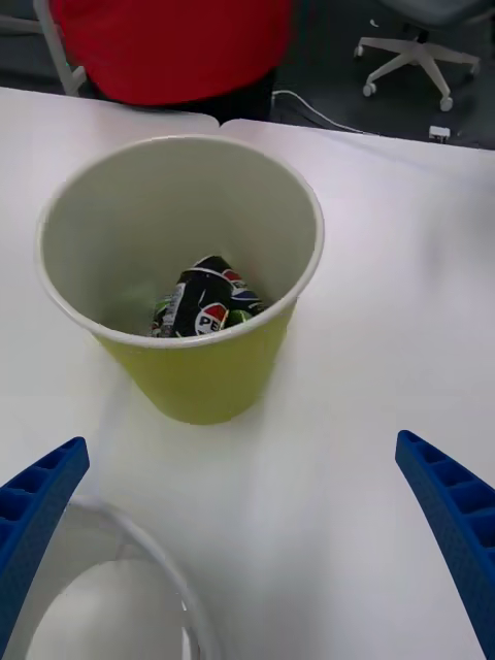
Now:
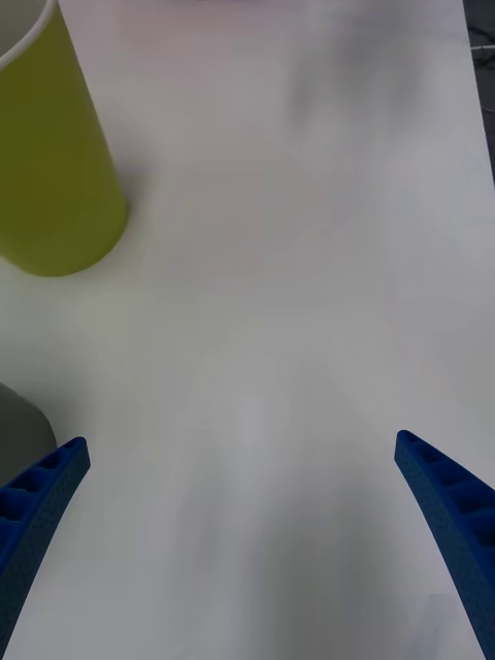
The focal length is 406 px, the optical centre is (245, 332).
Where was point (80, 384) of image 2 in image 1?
[232, 559]
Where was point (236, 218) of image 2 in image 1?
[381, 381]
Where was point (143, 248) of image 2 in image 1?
[289, 403]
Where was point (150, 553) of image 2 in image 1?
out of view
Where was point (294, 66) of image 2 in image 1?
[421, 222]
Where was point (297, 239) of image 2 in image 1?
[444, 413]
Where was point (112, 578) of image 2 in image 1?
out of view
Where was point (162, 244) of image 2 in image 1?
[308, 402]
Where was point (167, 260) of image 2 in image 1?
[314, 420]
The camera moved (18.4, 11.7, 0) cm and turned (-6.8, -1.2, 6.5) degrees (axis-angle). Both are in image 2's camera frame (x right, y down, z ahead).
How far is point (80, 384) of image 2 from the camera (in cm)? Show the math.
In image 1: (232, 559)
Lens distortion: small
Without the rotation = (232, 559) rotated by (6.8, 1.2, -6.5) degrees = (263, 499)
Parallax in x = 263 - 80 = 183 px
Pixels from centre = 263 - 245 = 18 px
Depth = (focal length × move right - pixels from centre × move ahead) / parallax = (406 × 18.4 - 18 × 0) / 183 = (7470.4 - 0) / 183 = 7470.4 / 183 = 40.8 cm
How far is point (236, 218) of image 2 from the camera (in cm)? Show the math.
In image 1: (381, 381)
Lens distortion: small
Without the rotation = (381, 381) rotated by (6.8, 1.2, -6.5) degrees = (392, 317)
Parallax in x = 392 - 236 = 156 px
Pixels from centre = 392 - 245 = 147 px
Depth = (focal length × move right - pixels from centre × move ahead) / parallax = (406 × 18.4 - 147 × 0) / 156 = (7470.4 - 0) / 156 = 7470.4 / 156 = 47.9 cm
